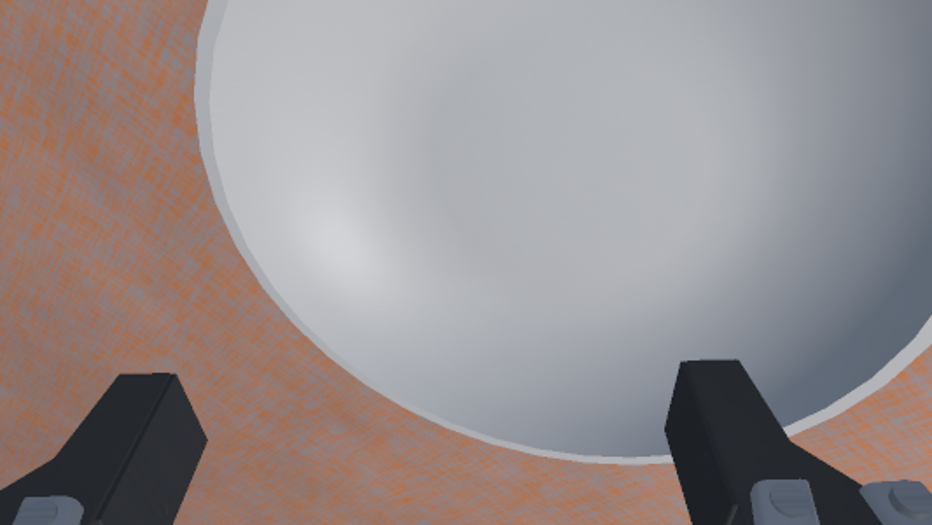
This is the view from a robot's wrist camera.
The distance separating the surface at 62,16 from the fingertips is 5 inches.
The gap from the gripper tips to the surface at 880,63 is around 3 inches.
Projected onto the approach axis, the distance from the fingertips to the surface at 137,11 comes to 3 inches.
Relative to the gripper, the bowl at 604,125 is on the right.
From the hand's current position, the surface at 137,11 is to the left.
